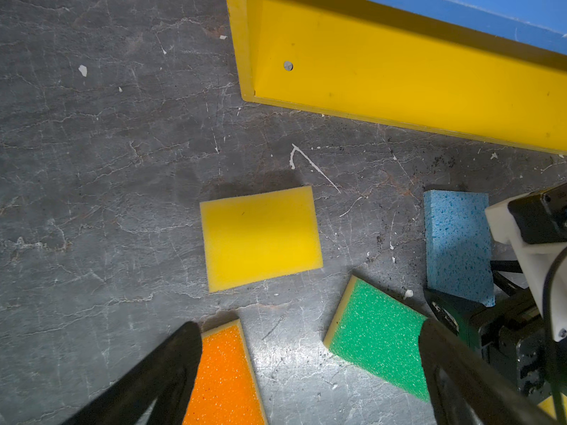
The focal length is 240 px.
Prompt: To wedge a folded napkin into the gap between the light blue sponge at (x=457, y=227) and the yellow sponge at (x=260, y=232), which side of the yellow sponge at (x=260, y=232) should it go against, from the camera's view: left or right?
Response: right

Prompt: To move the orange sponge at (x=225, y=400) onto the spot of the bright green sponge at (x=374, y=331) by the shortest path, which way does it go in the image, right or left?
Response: right

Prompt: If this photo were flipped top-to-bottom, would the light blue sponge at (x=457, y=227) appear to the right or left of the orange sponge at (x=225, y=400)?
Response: right

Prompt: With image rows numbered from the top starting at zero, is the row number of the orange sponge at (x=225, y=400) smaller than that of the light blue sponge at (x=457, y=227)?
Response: no

